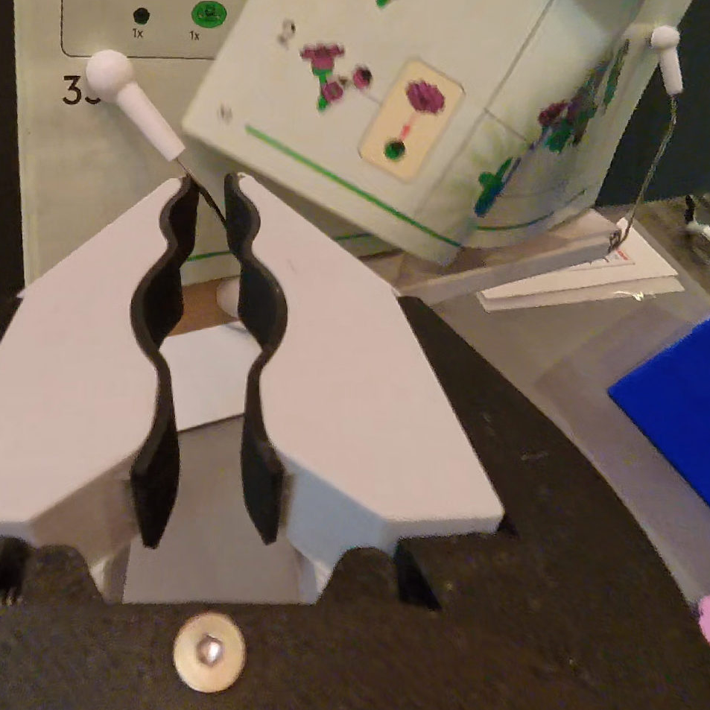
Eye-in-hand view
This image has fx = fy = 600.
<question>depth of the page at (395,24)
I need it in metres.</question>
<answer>0.134 m.</answer>
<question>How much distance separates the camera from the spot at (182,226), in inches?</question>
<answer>4.4 in.</answer>
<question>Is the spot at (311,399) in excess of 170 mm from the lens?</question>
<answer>No.</answer>
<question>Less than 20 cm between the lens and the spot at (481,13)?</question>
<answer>Yes.</answer>
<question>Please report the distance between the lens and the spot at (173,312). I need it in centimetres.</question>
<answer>10.0 cm.</answer>
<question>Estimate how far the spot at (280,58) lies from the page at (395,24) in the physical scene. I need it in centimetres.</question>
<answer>2.9 cm.</answer>
